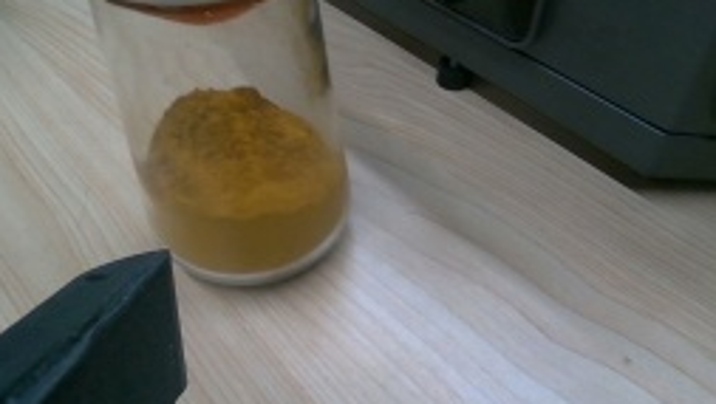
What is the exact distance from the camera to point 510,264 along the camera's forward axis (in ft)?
0.592

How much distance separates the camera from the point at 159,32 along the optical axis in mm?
132

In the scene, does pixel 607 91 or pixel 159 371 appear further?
pixel 607 91

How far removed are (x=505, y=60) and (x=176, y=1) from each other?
0.423ft

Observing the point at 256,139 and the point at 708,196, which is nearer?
the point at 256,139

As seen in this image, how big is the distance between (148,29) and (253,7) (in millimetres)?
22

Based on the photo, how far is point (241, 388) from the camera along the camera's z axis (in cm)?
15.8

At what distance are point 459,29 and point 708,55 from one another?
91 millimetres

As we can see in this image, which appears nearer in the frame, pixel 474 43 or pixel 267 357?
pixel 267 357

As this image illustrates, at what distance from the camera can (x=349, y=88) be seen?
24.4 cm

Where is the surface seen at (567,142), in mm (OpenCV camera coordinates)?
(76, -21, 217)

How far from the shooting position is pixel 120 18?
0.133 meters

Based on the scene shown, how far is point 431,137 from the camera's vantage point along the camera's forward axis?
0.727 feet

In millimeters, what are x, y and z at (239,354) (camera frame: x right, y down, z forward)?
(-31, 41, 165)

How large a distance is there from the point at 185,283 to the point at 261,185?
4.5 centimetres

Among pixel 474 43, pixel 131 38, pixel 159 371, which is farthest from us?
pixel 474 43

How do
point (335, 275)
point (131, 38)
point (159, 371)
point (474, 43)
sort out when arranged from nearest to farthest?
point (159, 371)
point (131, 38)
point (335, 275)
point (474, 43)

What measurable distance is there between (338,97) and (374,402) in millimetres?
127

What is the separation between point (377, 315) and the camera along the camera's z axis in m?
0.171

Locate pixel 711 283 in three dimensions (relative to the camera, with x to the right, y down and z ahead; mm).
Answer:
(104, 24, 172)

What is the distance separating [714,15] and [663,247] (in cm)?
6.9

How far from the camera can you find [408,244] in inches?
7.39

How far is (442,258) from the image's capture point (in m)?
0.183
